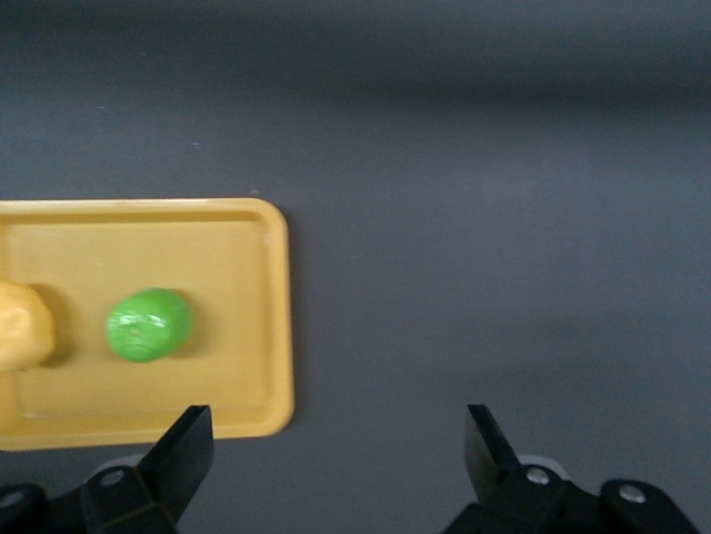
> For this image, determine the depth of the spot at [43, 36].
About 44.8 centimetres
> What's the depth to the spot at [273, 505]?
About 51.6 centimetres
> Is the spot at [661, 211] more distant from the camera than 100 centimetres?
No
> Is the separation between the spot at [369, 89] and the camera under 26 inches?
Yes
